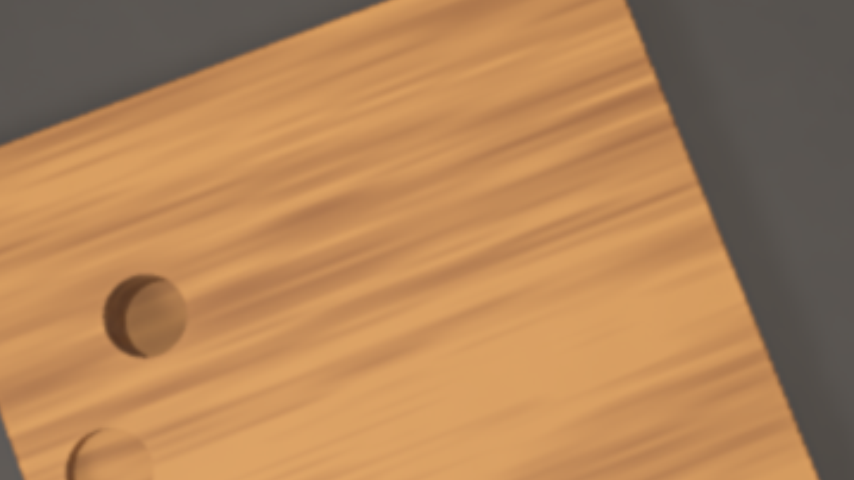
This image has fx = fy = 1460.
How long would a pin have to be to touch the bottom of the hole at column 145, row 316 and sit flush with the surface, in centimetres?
1.8 cm.

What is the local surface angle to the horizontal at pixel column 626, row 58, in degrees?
0°.

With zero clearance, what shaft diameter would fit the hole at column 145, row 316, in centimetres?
1.6 cm.

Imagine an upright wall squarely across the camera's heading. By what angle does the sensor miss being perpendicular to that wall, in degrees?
6°.

